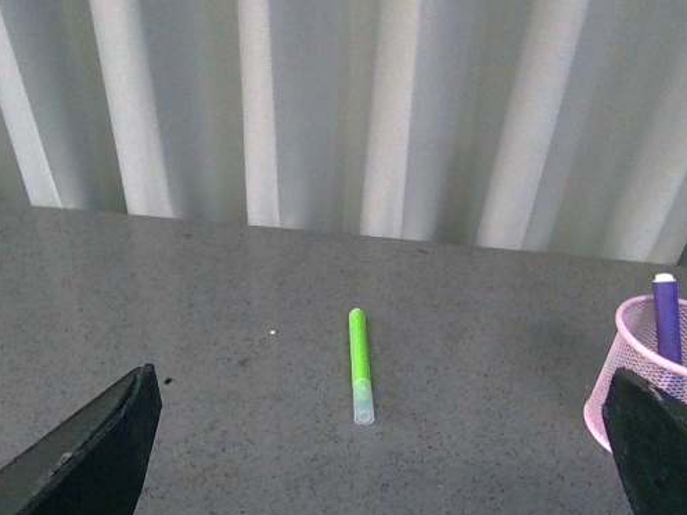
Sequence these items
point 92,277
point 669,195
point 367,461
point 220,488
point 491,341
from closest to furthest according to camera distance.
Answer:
point 220,488 → point 367,461 → point 491,341 → point 92,277 → point 669,195

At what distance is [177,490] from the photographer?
0.36 metres

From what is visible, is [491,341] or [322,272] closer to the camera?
[491,341]

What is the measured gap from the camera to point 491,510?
1.192 ft

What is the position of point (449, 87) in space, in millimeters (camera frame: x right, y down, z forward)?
(113, -182, 601)

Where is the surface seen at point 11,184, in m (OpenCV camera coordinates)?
(-0.451, -0.099, 0.736)

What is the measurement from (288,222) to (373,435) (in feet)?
1.14

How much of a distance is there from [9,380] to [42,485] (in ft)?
1.46

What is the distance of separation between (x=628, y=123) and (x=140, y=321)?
0.57m

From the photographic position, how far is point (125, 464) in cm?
8.4

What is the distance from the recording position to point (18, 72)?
0.60 meters

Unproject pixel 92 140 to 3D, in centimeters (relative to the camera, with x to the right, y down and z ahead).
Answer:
(-32.1, -14.9, 69.7)

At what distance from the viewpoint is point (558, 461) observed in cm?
40.2

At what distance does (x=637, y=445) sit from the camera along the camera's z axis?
9.1cm

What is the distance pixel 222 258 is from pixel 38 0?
34.2 cm

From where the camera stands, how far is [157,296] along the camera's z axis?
552 millimetres

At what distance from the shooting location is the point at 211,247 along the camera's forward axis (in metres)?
0.65

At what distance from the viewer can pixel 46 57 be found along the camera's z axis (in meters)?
0.62

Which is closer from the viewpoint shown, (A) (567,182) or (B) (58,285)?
(B) (58,285)

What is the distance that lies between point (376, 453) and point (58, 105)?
0.55 meters

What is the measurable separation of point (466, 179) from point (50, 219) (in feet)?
1.71

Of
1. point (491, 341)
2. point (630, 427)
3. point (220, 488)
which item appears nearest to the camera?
point (630, 427)
